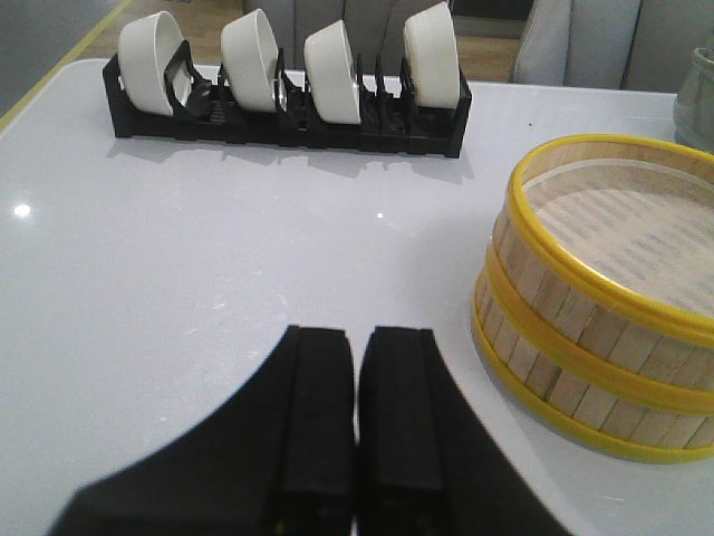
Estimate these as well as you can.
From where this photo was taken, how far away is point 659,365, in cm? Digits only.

31.5

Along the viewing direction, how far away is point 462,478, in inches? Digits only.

2.9

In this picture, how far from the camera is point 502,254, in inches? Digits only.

15.3

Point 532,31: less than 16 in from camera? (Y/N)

N

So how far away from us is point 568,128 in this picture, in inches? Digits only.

29.4

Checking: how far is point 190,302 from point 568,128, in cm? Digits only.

55.7

